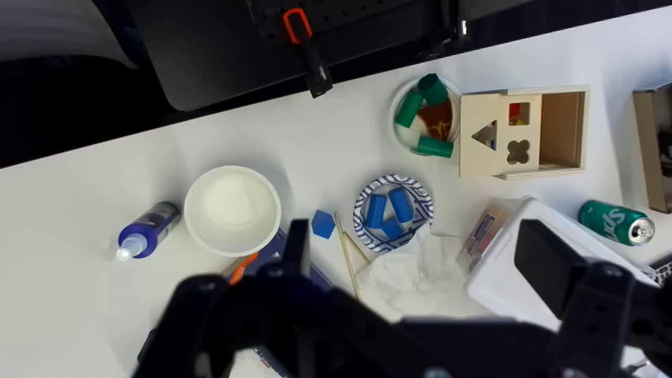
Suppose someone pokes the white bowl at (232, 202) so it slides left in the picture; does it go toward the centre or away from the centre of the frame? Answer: Away from the centre
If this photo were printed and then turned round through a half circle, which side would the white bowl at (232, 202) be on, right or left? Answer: Right
